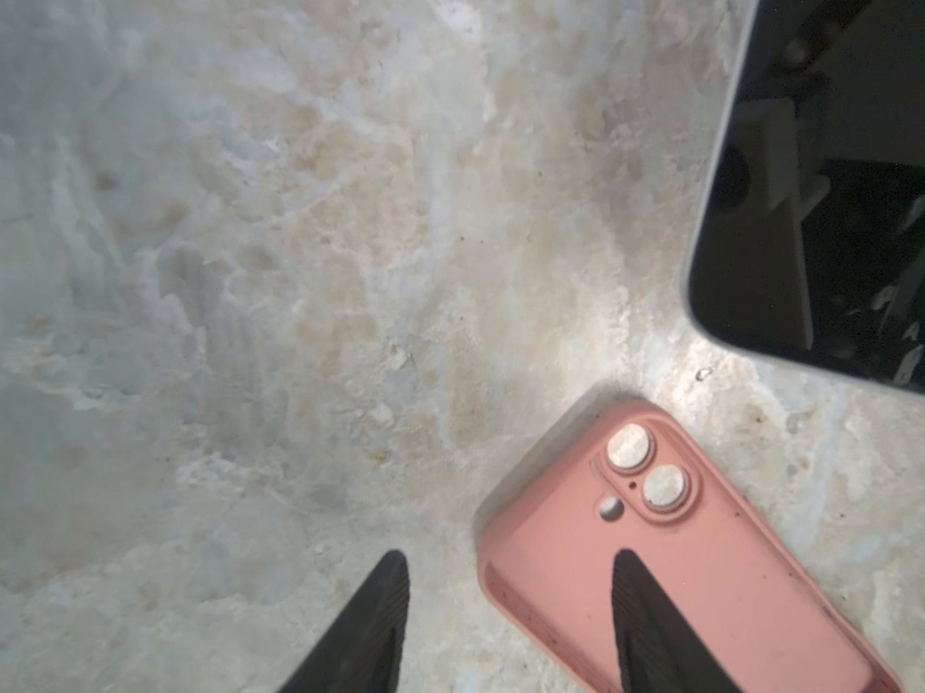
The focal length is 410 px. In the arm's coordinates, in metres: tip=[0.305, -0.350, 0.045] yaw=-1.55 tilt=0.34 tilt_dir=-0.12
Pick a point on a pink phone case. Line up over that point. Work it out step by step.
Pink phone case: pixel (756, 608)
Where the gripper would land: (500, 499)
Error right in the picture ≈ 0.089 m
Error up in the picture ≈ -0.043 m
Picture right, in the arm's axes = (cos(yaw), sin(yaw)) = (cos(-1.55), sin(-1.55)) = (0.021, -1.000)
Picture up, in the arm's axes = (-sin(yaw), cos(yaw)) = (1.000, 0.021)
Move = error right × picture right + error up × picture up = 0.089 × (0.021, -1.000) + (-0.043) × (1.000, 0.021) = (-0.041, -0.090) m
New position = tip + move = (0.305, -0.350) + (-0.041, -0.090) = (0.264, -0.440) m
Length of the move = √((-0.041)² + (-0.090)²) = 0.099 m
Already lined up (within 0.02 m)? 0.099 ≥ 0.02, so no
